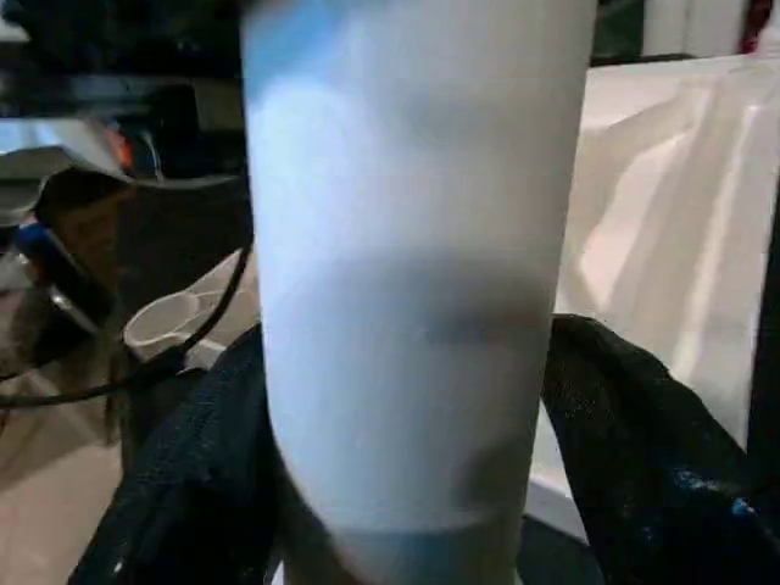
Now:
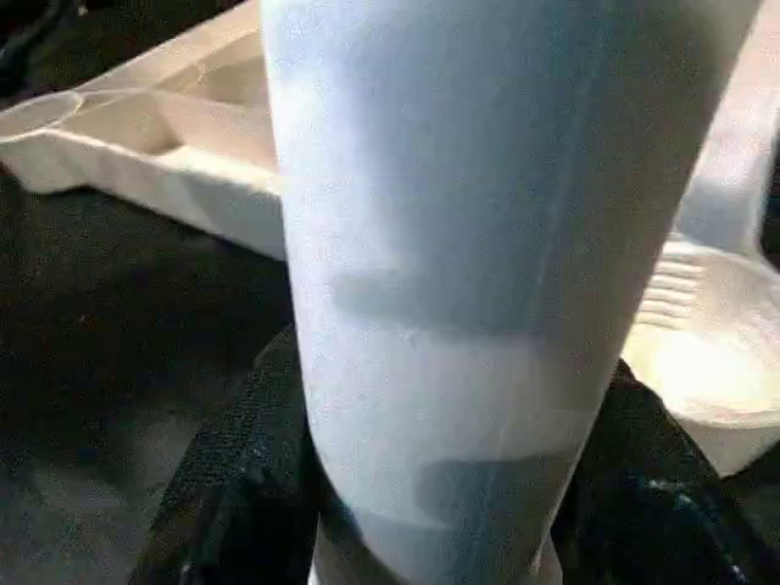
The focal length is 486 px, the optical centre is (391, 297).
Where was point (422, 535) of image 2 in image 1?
out of view
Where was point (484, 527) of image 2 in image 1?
out of view
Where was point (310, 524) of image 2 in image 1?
on the gripper
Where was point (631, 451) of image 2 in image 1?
on the gripper
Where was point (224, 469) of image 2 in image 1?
on the gripper
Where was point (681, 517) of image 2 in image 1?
on the gripper
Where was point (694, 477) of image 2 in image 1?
on the gripper
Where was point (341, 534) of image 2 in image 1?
on the gripper
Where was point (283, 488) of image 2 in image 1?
on the gripper
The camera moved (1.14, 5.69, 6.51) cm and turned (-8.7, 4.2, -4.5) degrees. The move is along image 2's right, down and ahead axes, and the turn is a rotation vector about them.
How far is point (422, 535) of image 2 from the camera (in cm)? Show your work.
Same point in image 1: out of view, so can't triangulate
Depth by eye ≈ 6.7 cm
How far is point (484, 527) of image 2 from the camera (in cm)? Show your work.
Same point in image 1: out of view, so can't triangulate
Depth by eye ≈ 6.6 cm
